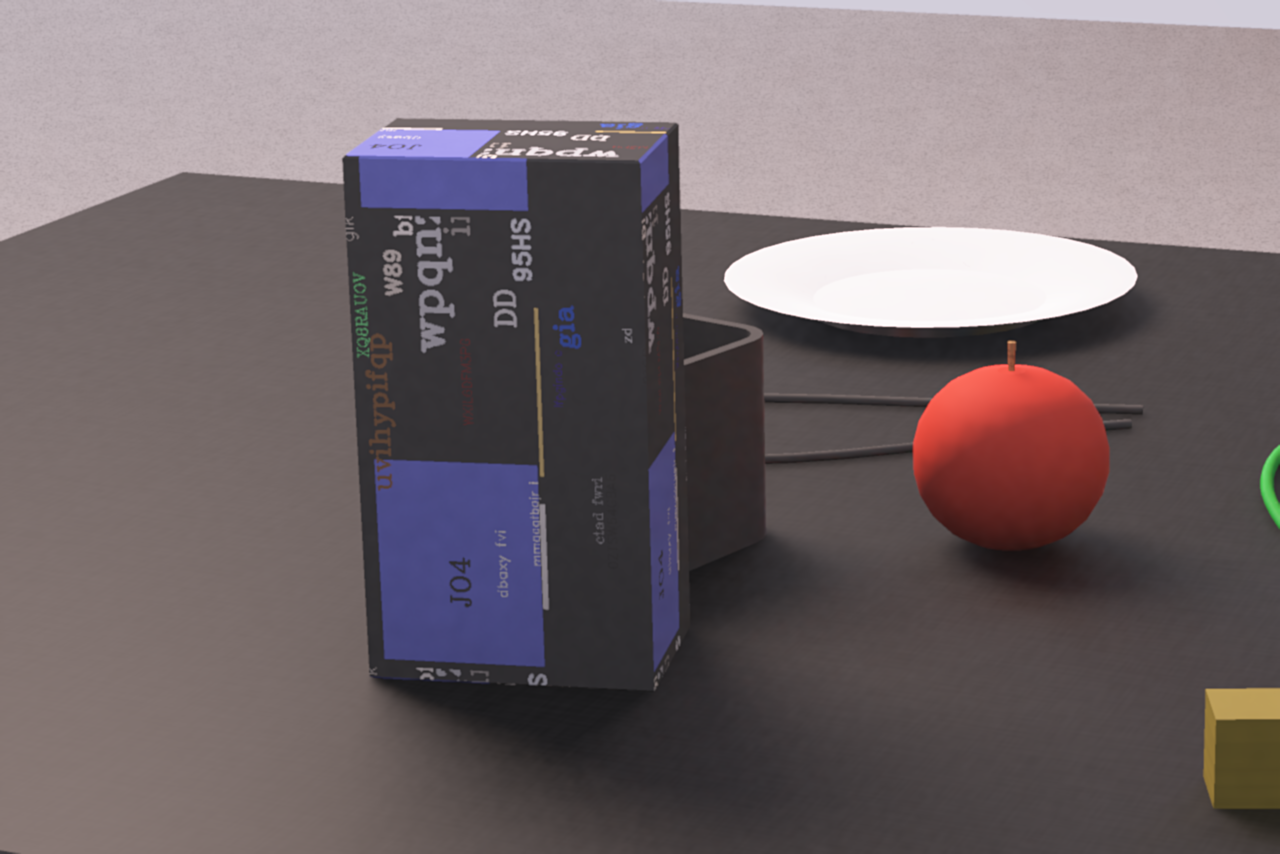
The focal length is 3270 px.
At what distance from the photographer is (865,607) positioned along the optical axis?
1.09m

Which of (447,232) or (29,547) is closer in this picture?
(447,232)

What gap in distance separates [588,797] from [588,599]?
9.1cm

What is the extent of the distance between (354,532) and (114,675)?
0.508 feet

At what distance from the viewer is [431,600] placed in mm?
1029

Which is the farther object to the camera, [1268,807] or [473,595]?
[473,595]

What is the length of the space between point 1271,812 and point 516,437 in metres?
0.26

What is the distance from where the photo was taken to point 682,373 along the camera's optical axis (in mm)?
1050

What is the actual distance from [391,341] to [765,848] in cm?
20.7

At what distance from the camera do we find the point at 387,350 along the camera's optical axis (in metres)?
1.01

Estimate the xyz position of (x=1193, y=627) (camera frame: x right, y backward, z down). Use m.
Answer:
(0.181, -1.067, 0.065)

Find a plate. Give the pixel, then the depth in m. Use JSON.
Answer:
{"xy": [930, 280], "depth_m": 1.504}

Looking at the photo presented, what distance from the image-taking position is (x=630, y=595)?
101.5 centimetres

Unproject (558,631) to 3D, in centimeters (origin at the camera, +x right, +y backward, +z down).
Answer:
(-2.5, -102.3, 6.4)

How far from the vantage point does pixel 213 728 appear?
3.293 ft

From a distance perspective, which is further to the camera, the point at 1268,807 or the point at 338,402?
the point at 338,402

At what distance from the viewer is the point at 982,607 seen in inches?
42.93

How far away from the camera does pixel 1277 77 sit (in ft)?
17.80
